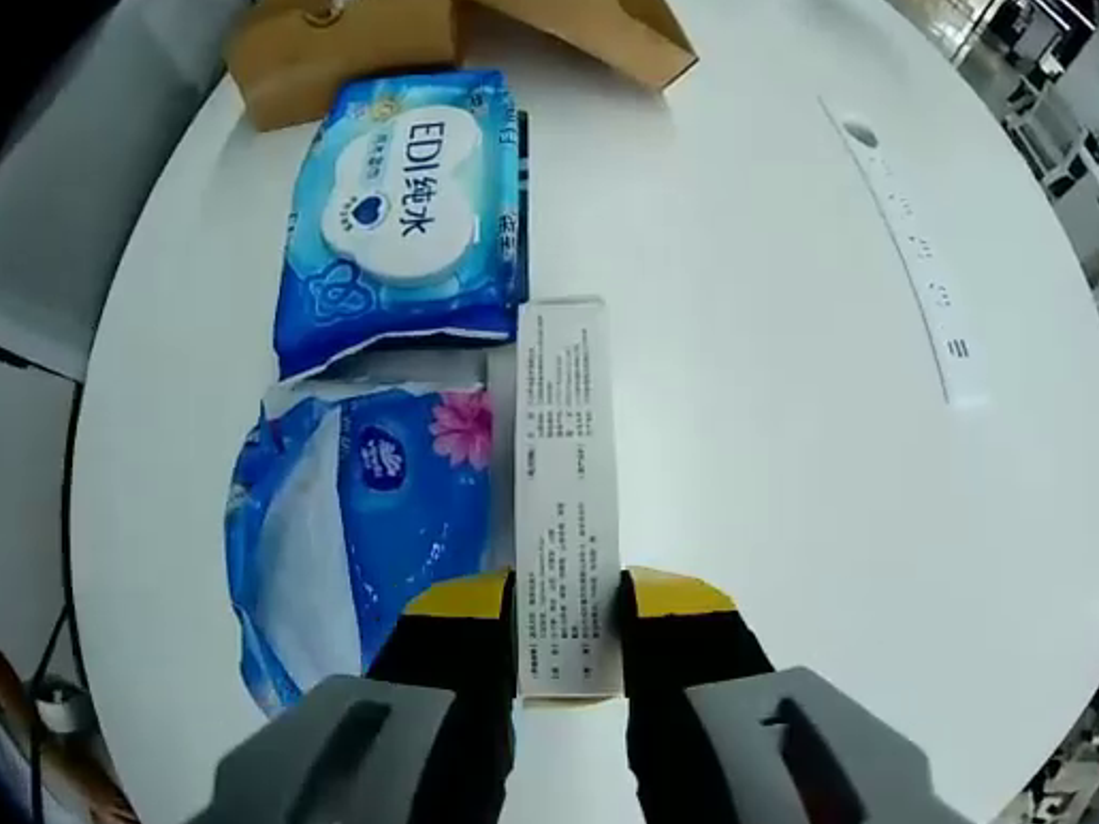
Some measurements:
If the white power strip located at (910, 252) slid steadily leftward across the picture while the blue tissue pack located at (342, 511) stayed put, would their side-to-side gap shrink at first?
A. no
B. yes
B.
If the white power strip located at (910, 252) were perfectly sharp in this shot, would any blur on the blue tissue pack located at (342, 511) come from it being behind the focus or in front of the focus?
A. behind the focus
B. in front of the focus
B.
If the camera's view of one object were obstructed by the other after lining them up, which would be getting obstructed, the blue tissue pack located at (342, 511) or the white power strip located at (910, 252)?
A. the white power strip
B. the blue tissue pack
A.
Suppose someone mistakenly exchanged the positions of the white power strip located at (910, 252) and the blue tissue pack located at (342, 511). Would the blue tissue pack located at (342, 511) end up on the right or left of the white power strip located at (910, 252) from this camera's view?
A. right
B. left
A.
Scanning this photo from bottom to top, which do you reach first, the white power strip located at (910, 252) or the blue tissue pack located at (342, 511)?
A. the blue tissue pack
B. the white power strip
A.
